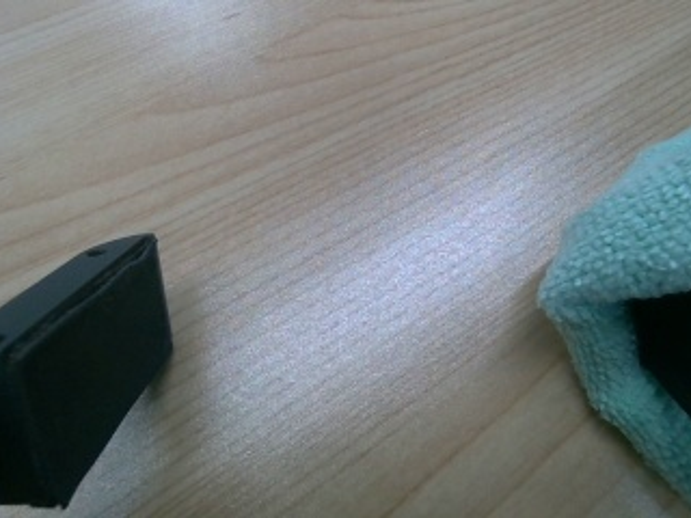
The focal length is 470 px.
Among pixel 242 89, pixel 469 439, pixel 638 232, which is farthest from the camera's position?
pixel 242 89

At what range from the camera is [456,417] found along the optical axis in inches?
3.51

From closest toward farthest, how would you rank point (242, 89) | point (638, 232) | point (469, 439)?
point (638, 232) < point (469, 439) < point (242, 89)

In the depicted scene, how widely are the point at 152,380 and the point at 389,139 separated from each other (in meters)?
0.076

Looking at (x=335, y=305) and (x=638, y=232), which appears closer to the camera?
(x=638, y=232)

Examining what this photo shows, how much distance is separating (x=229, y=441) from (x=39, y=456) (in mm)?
36

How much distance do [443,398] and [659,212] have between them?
5.0 cm

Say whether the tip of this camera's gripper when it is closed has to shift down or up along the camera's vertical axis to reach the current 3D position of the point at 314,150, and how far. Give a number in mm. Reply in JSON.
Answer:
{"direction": "up", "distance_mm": 33}

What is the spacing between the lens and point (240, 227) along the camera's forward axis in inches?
4.15

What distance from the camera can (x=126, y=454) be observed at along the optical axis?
0.088 m

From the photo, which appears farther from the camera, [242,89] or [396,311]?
[242,89]

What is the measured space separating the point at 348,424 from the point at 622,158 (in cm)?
9.1

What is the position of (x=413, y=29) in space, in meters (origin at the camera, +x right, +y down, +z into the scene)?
(0.019, -0.064, 0.129)

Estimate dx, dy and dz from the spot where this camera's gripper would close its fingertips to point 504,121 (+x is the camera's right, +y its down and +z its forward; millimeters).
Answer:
(25, -41, 5)

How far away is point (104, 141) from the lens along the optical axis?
0.115 meters

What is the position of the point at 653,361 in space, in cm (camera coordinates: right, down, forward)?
(5.2, 1.7, 7.6)

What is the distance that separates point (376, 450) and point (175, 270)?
0.056 metres

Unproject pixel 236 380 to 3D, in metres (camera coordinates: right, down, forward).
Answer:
(-0.021, 0.024, 0.093)

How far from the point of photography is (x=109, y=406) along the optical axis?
0.229 feet

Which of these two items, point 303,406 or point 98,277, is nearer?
point 98,277

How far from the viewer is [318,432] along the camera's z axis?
0.089m

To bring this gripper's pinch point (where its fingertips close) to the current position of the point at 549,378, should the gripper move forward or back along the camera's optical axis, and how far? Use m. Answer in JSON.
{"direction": "back", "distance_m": 0.020}

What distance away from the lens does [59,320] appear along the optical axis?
6.1cm

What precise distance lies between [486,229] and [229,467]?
0.072m

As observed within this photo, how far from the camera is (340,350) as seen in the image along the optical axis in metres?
0.094

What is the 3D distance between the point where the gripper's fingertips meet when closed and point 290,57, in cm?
6.9

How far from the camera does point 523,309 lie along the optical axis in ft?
0.319
